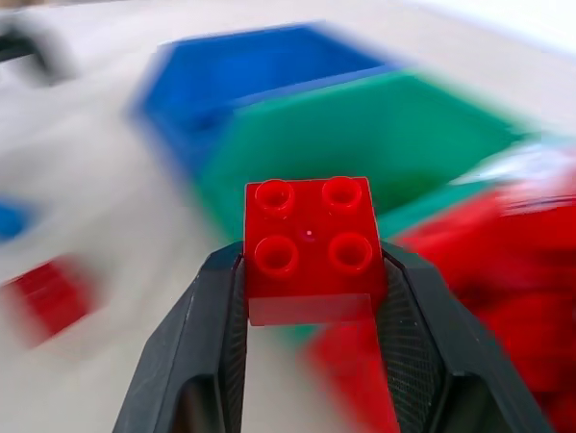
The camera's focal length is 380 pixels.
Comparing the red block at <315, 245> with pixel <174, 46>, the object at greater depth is pixel <174, 46>.
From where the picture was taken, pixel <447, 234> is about 6 inches away.
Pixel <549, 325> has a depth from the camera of 7 inches.
